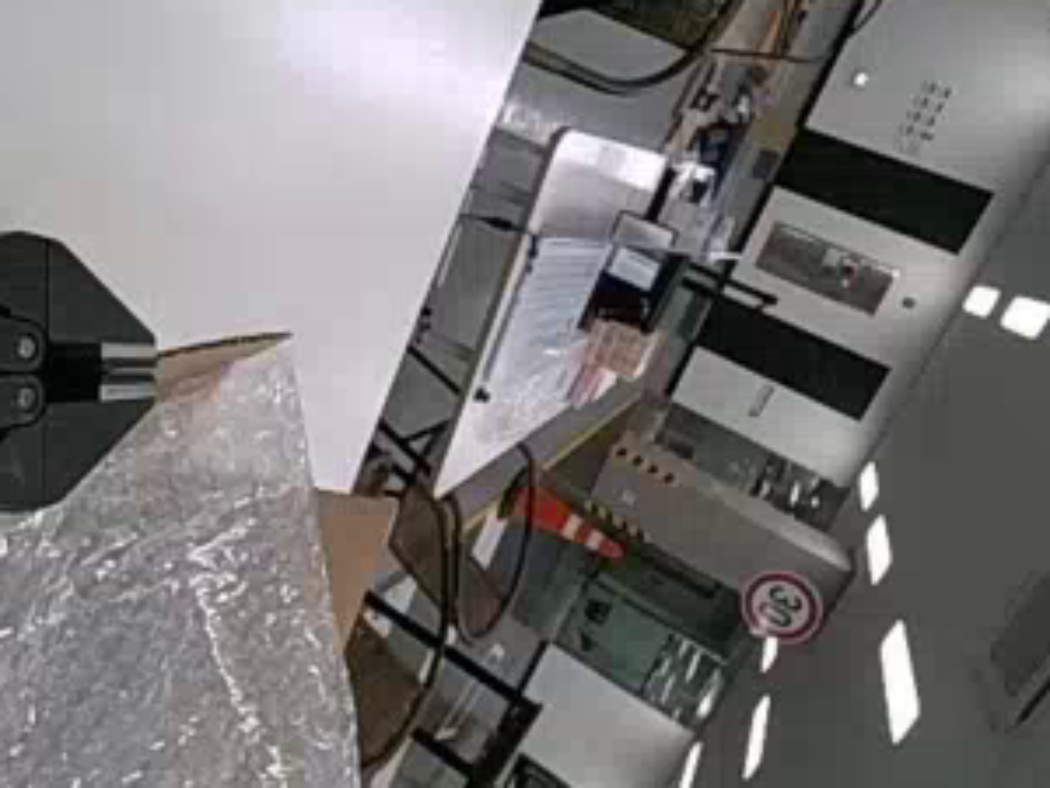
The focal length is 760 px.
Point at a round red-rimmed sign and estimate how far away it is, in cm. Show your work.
Location: (782, 593)
Opposite edges: (743, 607), (820, 607)
Apparent size = 820 − 743 = 77 px
True size ≈ 43.4 cm
Depth = focal length × true size / apparent size = 760 × 43.4 / 77 = 428.4 cm
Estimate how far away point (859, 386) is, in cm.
933.4
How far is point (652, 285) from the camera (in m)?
1.487
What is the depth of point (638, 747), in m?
8.743
